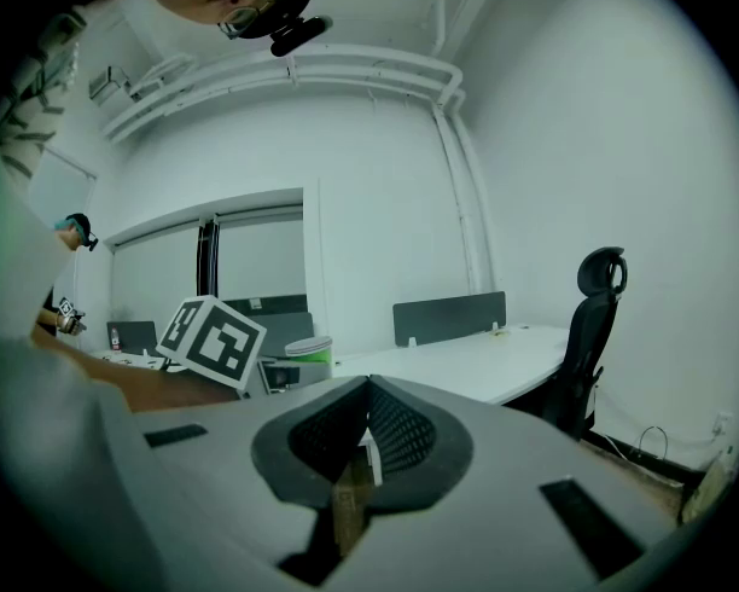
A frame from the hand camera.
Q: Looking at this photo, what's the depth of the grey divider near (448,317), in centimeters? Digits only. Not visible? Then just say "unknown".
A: 101.5
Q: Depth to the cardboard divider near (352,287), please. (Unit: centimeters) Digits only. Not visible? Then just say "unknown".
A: unknown
